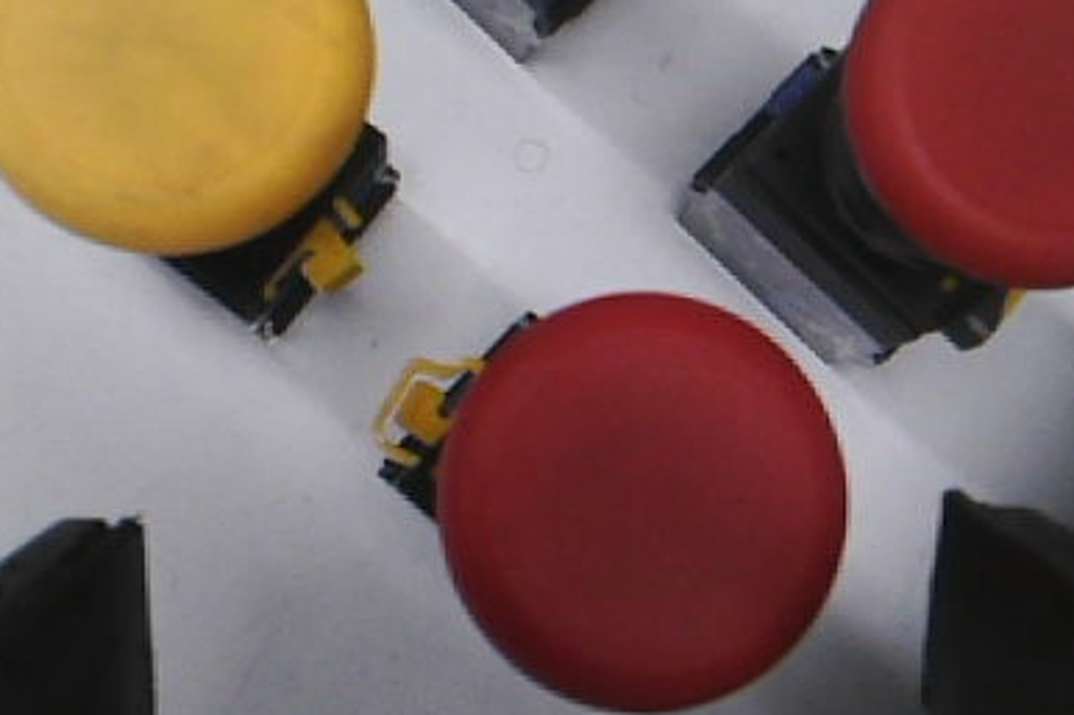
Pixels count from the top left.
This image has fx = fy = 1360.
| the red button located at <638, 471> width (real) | 0.04 m |
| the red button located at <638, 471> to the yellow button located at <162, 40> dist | 0.06 m |
